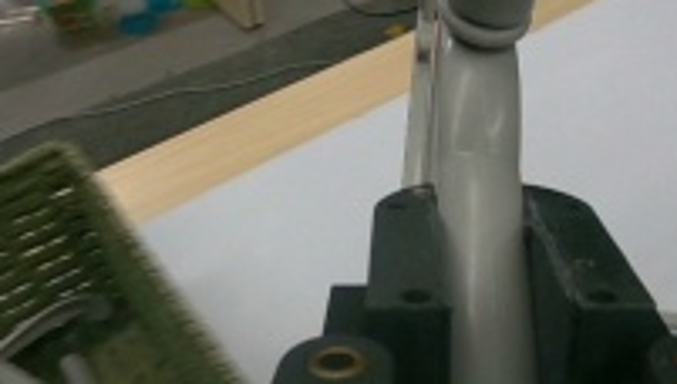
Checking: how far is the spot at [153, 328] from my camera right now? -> 389 millimetres, roughly.
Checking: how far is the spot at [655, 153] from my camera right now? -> 507 millimetres, roughly.
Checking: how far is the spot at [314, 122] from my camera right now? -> 595 millimetres, roughly.
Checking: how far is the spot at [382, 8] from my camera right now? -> 2026 millimetres, roughly.
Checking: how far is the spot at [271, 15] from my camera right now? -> 2041 millimetres, roughly.
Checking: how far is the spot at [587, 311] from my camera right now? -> 75 millimetres, roughly.
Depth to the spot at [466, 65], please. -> Around 134 millimetres.
